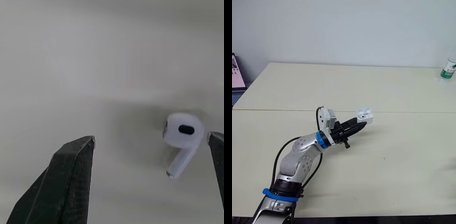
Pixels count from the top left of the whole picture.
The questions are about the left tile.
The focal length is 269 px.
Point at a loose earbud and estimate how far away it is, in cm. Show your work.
Location: (183, 135)
Edges: (171, 177), (189, 114)
Span in pixels = √((189 − 171)² + (177 − 114)²) = 66 px
Physical span ≈ 2.8 cm
Depth = focal length × physical span / span in pixels = 269 × 2.8 / 66 = 11.4 cm
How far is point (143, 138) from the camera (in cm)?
12.0
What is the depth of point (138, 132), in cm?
12.0
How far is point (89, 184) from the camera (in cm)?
9.5
